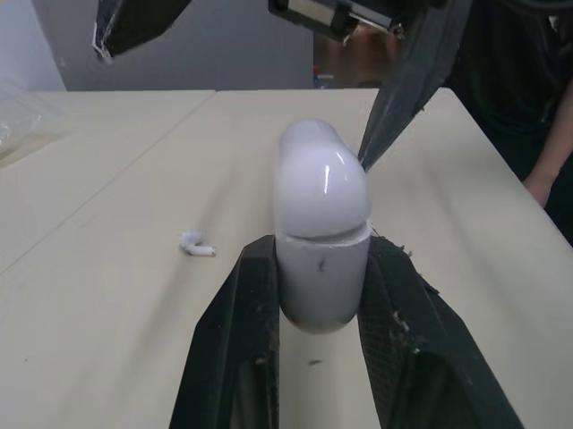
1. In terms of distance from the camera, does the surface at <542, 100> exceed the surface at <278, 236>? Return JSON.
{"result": true}
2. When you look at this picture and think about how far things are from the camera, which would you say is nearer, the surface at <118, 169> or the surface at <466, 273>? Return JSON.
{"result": "surface at <466, 273>"}
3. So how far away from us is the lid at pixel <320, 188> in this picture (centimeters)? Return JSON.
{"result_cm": 6.6}
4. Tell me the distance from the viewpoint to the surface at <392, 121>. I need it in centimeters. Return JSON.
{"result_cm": 8.9}
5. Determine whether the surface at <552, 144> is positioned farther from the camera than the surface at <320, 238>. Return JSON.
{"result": true}
